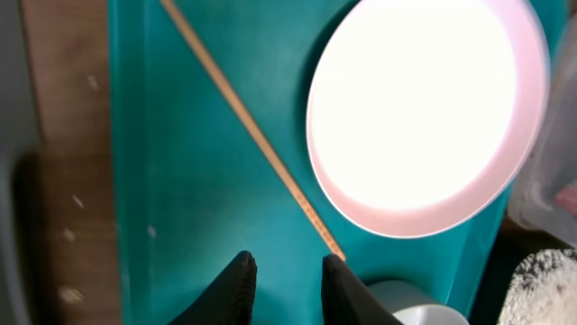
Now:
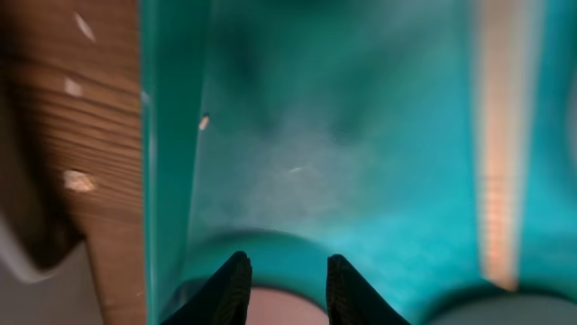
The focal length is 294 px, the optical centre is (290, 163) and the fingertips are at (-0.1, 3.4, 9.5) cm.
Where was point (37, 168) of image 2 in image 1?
[40, 295]
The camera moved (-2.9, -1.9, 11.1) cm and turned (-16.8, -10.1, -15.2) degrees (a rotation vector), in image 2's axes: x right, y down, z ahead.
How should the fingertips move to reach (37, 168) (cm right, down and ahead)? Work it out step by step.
Same point in image 1: (40, 295)
Lens distortion: small
Without the rotation = (40, 295) rotated by (16.8, 10.1, 15.2) degrees = (117, 142)
Disparity in x = 117 − 37 = 80 px
Pixels from centre = 117 − 290 = -173 px
Depth = (focal length × move right − pixels from centre × move ahead) / disparity = (294 × (-2.9) − (-173) × 11.1) / 80 = (-852.6 − (-1920.3)) / 80 = 1067.7 / 80 = 13.3 cm
Right of the camera ≈ -11.6 cm
Down from the camera ≈ 0.2 cm
From the fingertips = (right, down, depth) − fingertips = (-11.6, 0.2, 13.3) − (-0.1, 3.4, 9.5) = (-11.5, -3.2, 3.8) cm
Between the fingers? no
